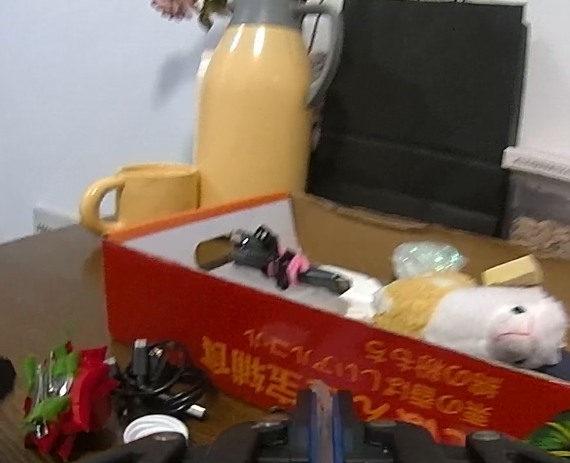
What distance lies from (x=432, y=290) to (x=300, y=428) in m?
0.190

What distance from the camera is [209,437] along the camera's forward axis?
0.215 meters

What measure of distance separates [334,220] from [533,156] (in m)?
0.231

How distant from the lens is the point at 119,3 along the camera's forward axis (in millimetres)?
973

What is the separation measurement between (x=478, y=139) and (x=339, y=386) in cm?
41.7

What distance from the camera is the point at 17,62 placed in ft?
4.086

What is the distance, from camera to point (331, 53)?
50.4 centimetres

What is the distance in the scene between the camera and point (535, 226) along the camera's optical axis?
19.30 inches

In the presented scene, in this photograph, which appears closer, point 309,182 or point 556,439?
point 556,439

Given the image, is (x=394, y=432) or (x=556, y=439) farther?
(x=556, y=439)

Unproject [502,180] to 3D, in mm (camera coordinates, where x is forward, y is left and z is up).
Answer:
(513, -252, 64)

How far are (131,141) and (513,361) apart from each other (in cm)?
95.4

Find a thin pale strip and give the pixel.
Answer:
[324,393]

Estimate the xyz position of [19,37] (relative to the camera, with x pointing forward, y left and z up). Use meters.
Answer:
(1.227, 0.831, 0.624)

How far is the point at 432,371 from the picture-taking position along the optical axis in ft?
0.599

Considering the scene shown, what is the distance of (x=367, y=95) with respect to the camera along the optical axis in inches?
23.72

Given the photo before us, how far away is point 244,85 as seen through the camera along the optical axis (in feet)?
1.691

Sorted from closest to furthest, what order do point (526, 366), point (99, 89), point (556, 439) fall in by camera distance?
point (556, 439) < point (526, 366) < point (99, 89)
